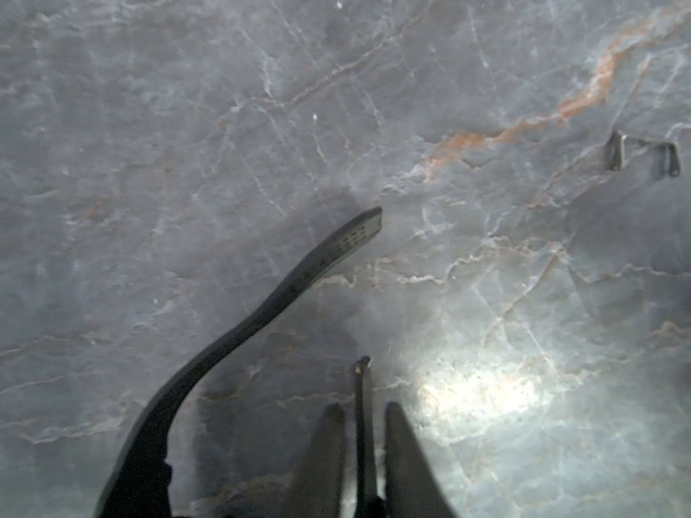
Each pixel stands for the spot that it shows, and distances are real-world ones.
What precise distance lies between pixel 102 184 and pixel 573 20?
0.618 ft

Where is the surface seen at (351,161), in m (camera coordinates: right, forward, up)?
(0.003, 0.109, 0.035)

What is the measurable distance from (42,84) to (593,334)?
225mm

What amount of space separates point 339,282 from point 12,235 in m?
0.120

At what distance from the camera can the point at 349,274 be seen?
110 mm

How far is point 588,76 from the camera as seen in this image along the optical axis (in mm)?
109

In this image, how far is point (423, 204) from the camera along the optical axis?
110mm

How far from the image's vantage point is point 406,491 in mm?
63

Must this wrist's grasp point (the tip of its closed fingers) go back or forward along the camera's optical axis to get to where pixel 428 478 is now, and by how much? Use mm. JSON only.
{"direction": "back", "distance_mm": 31}

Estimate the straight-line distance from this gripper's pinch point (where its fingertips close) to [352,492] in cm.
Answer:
3.6

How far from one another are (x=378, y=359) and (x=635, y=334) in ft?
0.338

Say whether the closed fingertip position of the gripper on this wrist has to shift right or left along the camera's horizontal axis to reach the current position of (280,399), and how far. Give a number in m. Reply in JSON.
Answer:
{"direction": "left", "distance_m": 0.028}

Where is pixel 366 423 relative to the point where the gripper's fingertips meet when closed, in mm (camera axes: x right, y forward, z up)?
(4, 12, -8)

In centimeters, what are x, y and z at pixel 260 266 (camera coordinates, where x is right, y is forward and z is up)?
(-3.2, 11.0, -0.3)

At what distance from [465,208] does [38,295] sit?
0.529 ft

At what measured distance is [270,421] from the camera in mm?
111

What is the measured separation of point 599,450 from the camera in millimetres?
113

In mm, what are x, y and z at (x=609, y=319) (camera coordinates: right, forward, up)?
(104, 111, -22)

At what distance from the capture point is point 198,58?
0.109 meters

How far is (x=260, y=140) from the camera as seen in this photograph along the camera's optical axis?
0.359ft

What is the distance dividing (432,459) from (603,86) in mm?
152

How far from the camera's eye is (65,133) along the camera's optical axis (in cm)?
10.9
